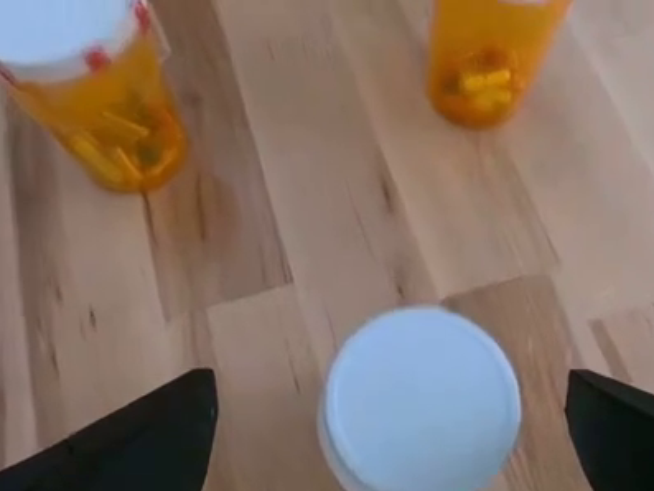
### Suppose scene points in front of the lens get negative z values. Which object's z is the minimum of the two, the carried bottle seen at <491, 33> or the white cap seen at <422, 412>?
the carried bottle

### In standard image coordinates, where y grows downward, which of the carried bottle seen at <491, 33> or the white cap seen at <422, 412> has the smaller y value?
the carried bottle

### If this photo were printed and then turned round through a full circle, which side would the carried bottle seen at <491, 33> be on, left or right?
right

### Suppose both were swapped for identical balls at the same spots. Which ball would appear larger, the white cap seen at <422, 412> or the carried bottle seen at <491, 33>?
the white cap

